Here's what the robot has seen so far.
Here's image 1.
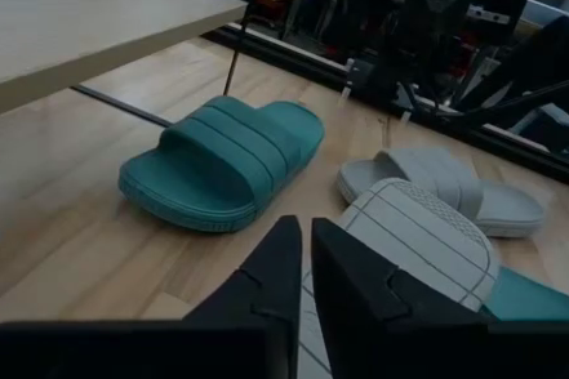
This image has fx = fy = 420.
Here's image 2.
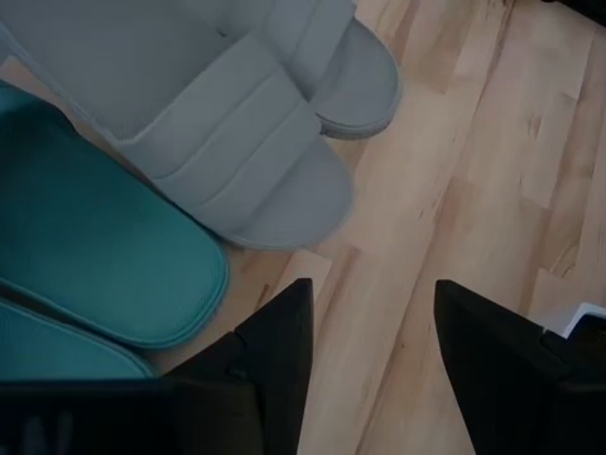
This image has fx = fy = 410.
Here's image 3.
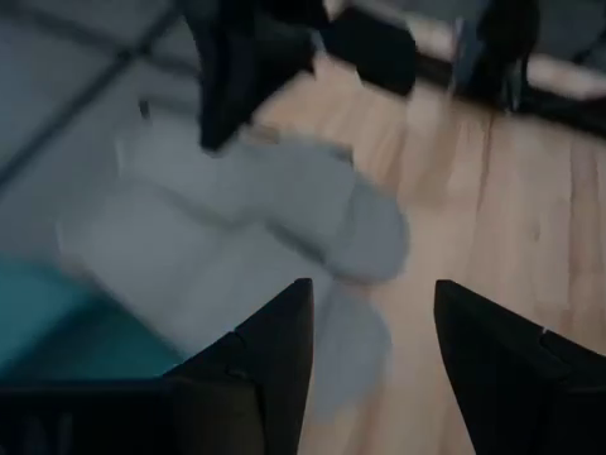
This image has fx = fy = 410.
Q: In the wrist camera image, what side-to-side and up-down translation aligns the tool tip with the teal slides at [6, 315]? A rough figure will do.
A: Left: 0.20 m, then down: 0.07 m
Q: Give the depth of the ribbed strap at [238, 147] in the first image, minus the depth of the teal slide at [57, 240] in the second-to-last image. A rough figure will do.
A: 0.11 m
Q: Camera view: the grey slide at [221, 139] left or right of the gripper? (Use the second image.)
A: Left
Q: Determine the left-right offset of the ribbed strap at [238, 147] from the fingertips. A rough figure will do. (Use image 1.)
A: Left: 0.03 m
